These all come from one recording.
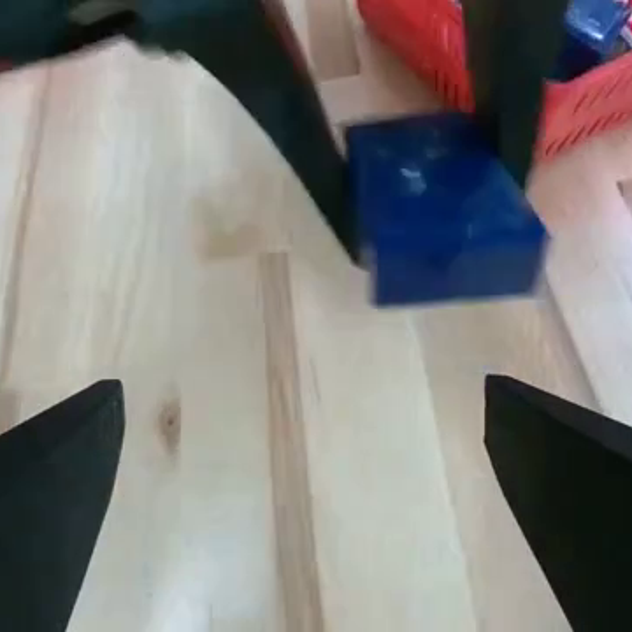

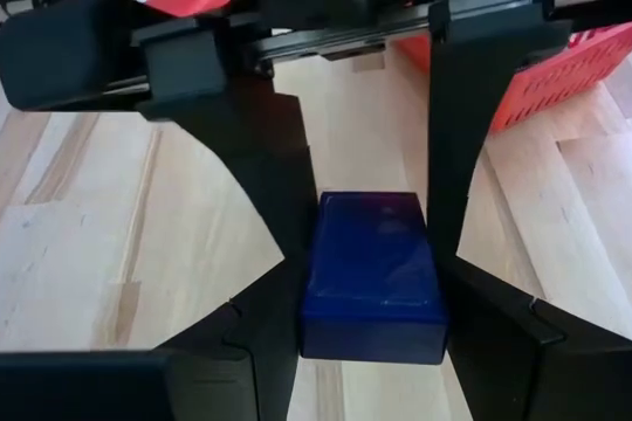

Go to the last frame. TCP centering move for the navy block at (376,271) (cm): 0.2 left; 0.7 up
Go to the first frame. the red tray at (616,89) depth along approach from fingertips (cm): 11.8
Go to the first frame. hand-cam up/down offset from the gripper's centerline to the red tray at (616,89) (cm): 5.9 up
